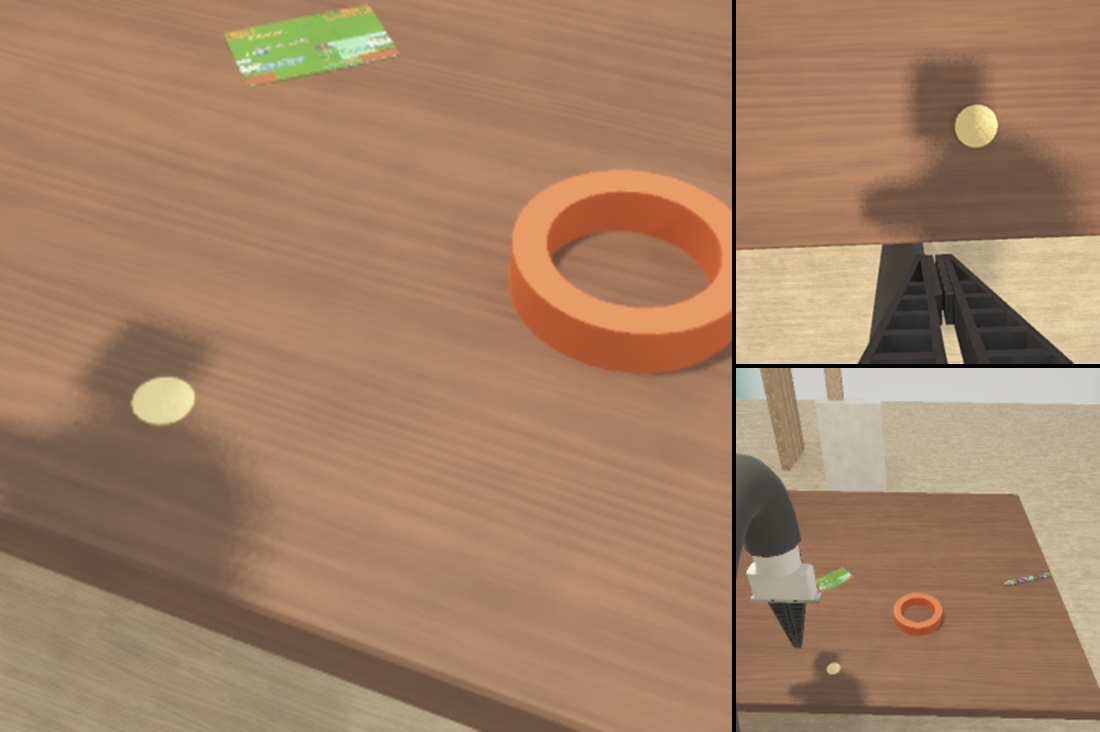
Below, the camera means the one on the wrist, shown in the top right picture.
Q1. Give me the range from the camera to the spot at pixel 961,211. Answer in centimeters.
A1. Somewhere near 24.7 cm.

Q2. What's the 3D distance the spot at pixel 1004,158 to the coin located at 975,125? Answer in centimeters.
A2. They're about 2.8 cm apart.

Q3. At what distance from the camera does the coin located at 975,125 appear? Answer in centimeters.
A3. 23.5 cm or so.

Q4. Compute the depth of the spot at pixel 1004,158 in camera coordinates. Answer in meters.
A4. I'd say 0.242 m.

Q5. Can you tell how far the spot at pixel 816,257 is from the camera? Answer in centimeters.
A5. Close to 98.3 cm.

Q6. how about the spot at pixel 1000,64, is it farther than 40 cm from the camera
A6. No.

